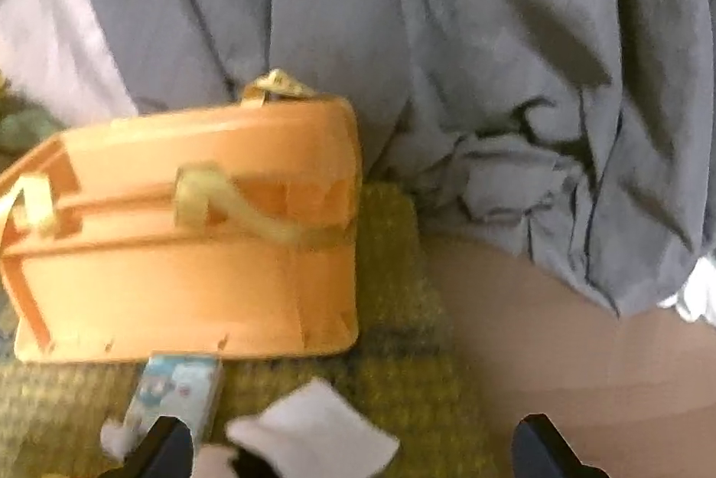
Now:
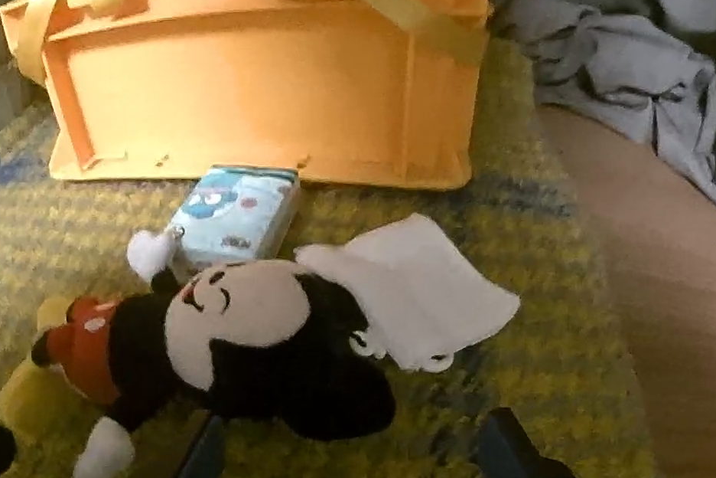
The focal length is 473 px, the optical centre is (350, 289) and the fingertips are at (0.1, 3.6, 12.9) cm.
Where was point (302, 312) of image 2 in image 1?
out of view
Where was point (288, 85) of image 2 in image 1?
[200, 285]
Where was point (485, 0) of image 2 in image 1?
[346, 206]
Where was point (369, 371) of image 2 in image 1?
out of view
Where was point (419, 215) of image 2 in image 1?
[318, 379]
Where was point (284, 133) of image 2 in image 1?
[204, 319]
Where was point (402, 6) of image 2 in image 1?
[279, 227]
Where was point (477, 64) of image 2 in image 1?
[352, 241]
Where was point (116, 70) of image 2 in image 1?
[61, 274]
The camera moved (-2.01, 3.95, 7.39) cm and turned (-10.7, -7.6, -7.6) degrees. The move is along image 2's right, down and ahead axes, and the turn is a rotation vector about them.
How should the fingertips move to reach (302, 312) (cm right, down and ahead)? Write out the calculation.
Same point in image 1: out of view, so can't triangulate
Estimated depth ~ 14.9 cm
Right of the camera = (x - centre x) * depth / focal length = (302 - 350) * 14.9 / 473 = -1.5 cm
Down from the camera = (y - centre y) * depth / focal length = (312 - 289) * 14.9 / 473 = 0.7 cm
Offset = (right, down, depth) - fingertips = (-1.5, 0.7, 14.9) - (0.1, 3.6, 12.9) = (-1.6, -2.9, 2.0) cm
Is that point where the fingertips would close? no
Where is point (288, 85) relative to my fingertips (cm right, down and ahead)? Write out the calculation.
Same point in image 1: (200, 285)
Lens distortion: too large to triangulate
Estimated depth ~ 23.8 cm
Right of the camera ~ -3.4 cm
Down from the camera ~ -11.1 cm
Offset = (right, down, depth) - fingertips = (-3.4, -11.1, 23.8) - (0.1, 3.6, 12.9) = (-3.5, -14.7, 10.9) cm
Is that point where the fingertips would close? no
